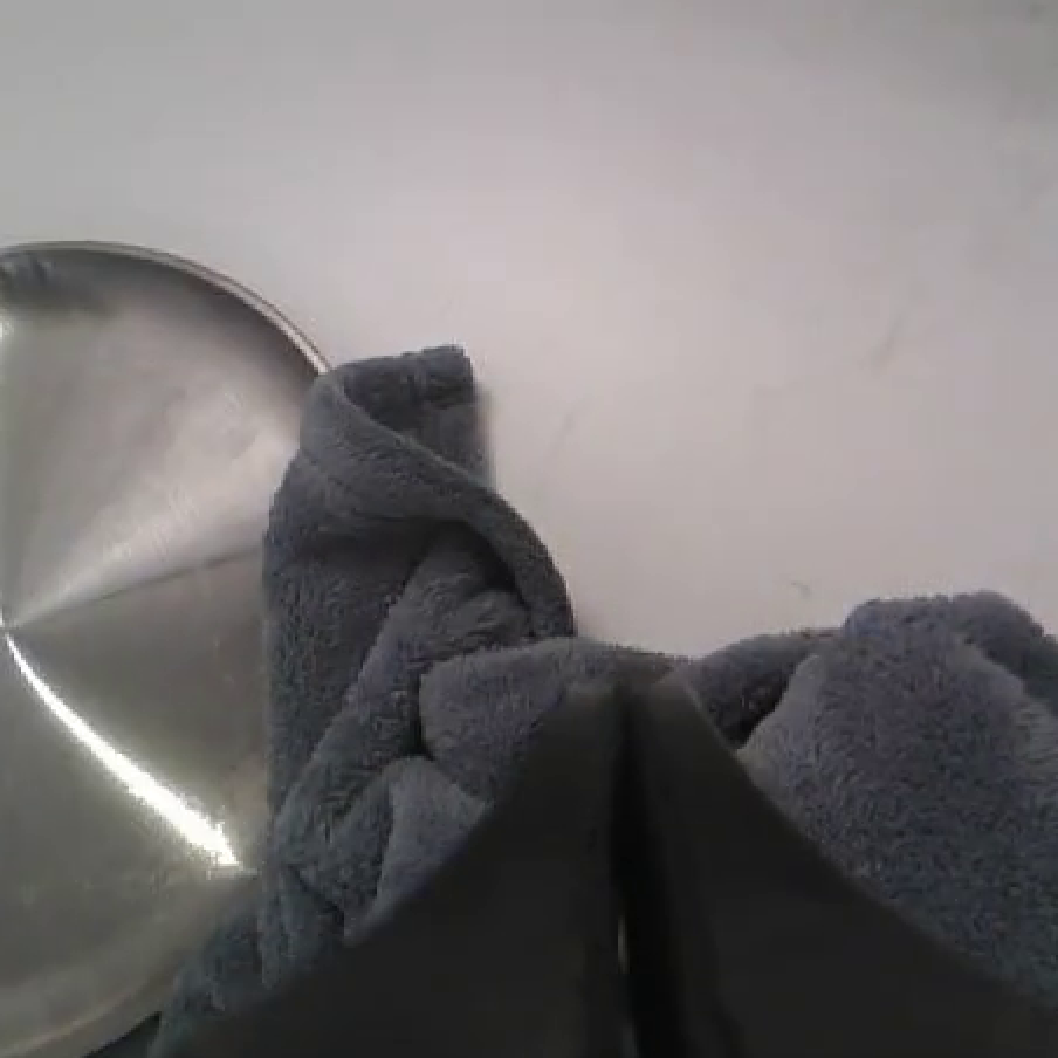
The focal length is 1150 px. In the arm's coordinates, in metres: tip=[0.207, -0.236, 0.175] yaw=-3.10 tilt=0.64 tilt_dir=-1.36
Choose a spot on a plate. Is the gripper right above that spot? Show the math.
Plate: pixel (33, 609)
Spot straight below the gripper: (711, 828)
Gap right in the image ≈ -0.210 m
Gap up in the image ≈ 0.066 m
Image right, in the arm's axes = (cos(yaw), sin(yaw)) = (cos(-3.10), sin(-3.10)) = (-0.999, -0.042)
Image up, in the arm's axes = (-sin(yaw), cos(yaw)) = (0.042, -0.999)
Move = gap right × image right + gap up × image up = -0.210 × (-0.999, -0.042) + 0.066 × (0.042, -0.999) = (0.213, -0.057) m
New position = tip + move = (0.207, -0.236) + (0.213, -0.057) = (0.420, -0.293) m
Length of the move = √(0.213² + (-0.057)²) = 0.220 m
Lined up (within 0.02 m)? 0.220 ≥ 0.02, so no
